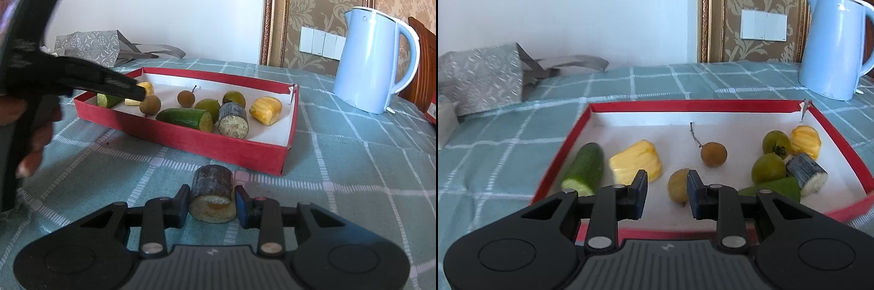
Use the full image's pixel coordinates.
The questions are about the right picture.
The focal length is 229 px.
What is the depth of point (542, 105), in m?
0.365
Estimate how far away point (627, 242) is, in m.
0.060
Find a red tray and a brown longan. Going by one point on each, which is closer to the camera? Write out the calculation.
Red tray: pixel (701, 104), depth ≈ 30.0 cm
Brown longan: pixel (714, 154), depth ≈ 22.6 cm
Depths: 22.6 < 30.0
Answer: brown longan
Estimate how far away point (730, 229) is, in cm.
6.7
